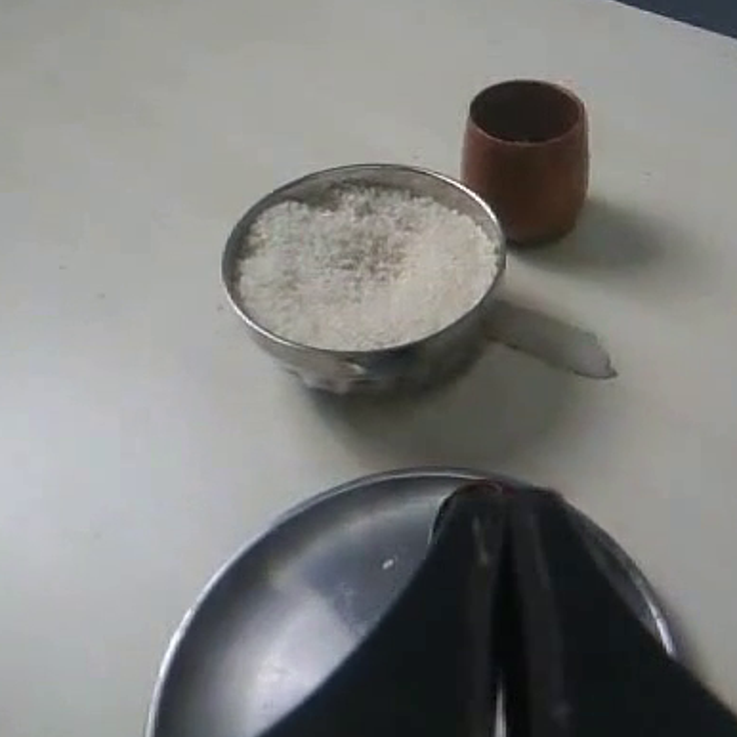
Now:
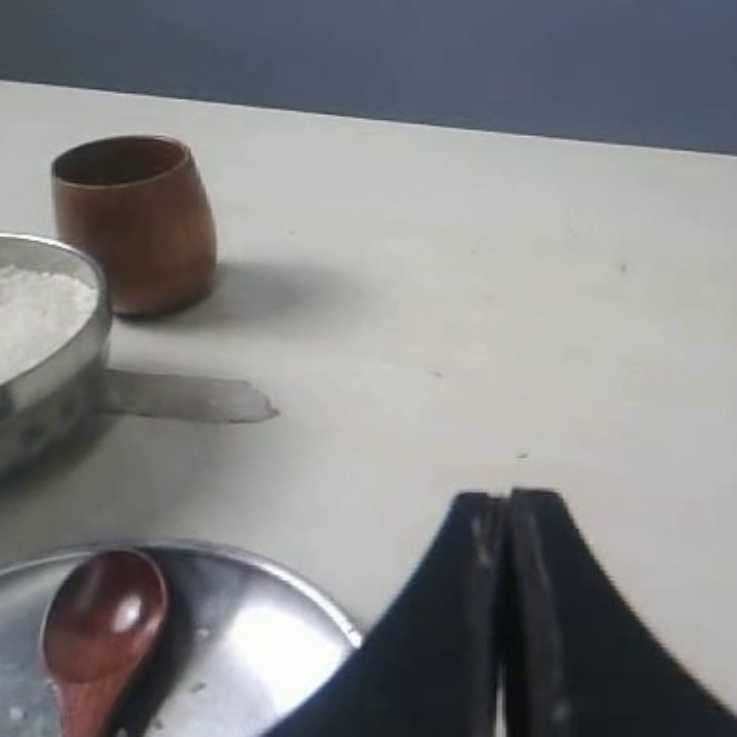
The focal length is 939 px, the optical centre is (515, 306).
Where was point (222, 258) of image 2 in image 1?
[588, 196]
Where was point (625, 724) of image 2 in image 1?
on the gripper
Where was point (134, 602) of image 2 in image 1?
hidden
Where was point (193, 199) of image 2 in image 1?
[579, 156]
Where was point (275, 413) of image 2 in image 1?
[613, 374]
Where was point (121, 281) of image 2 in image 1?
[507, 217]
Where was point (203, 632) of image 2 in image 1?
hidden
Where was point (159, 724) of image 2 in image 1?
hidden
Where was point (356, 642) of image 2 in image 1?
[661, 625]
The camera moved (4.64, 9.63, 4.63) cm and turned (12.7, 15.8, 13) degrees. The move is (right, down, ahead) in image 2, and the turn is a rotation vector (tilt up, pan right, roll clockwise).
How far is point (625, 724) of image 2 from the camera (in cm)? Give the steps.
Same point in image 1: it moves with the camera, so can't triangulate
Depth ≈ 6.9 cm
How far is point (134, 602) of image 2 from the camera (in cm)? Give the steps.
Same point in image 1: hidden, so can't triangulate
Depth ≈ 32.0 cm
